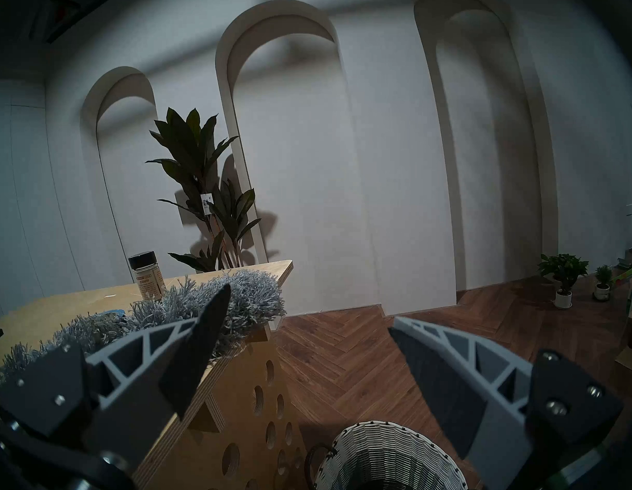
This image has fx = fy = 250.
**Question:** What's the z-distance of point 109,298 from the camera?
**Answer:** roughly 62.0 centimeters

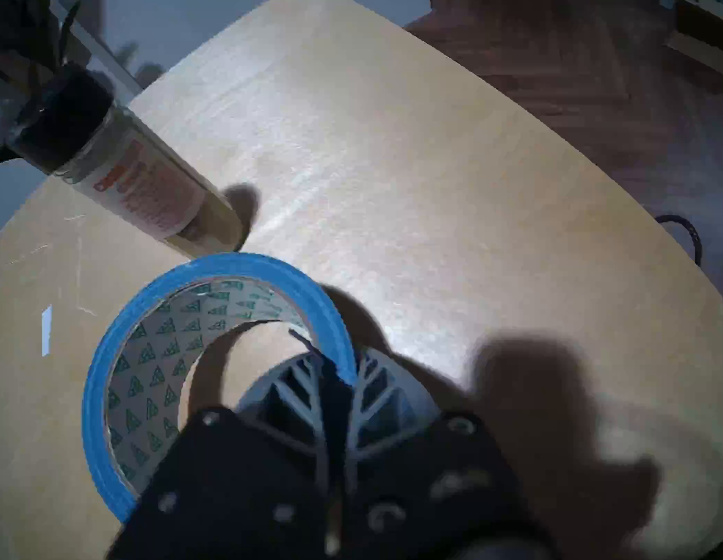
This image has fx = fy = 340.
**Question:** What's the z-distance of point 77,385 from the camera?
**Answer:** roughly 19.3 centimeters

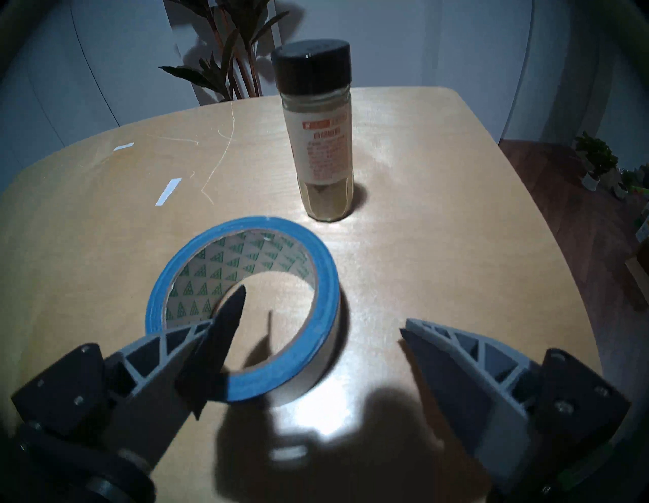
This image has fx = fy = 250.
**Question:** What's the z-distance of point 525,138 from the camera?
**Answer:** roughly 151.5 centimeters

